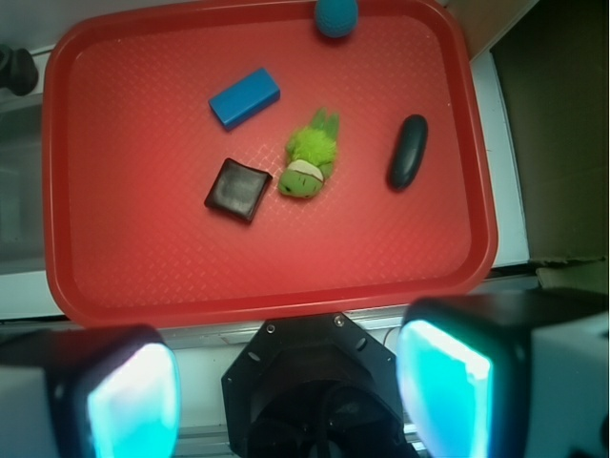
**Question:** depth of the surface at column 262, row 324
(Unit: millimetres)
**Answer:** 261

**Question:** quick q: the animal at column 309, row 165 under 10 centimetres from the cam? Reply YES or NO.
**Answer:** NO

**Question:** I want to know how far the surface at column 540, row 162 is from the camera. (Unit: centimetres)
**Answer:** 27

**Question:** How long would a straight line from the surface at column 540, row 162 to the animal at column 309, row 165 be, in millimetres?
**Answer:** 215

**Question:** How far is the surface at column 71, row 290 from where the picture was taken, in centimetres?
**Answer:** 27

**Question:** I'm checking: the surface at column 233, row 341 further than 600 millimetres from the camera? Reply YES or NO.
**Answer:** NO

